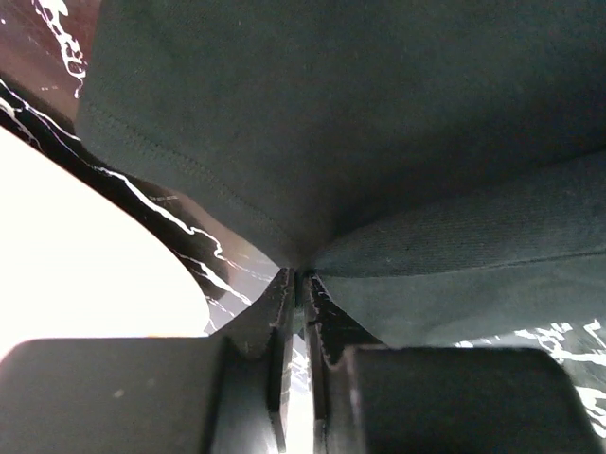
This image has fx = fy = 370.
[request] Work out how far the spot at pixel (369, 304) is from the camera's viewpoint. [mm]
[reply] I'd estimate 168 mm.
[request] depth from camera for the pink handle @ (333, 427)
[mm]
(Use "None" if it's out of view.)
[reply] None
[request] distance camera the black t-shirt @ (379, 142)
[mm]
(Use "None" if it's out of view.)
[reply] Maybe 130 mm.
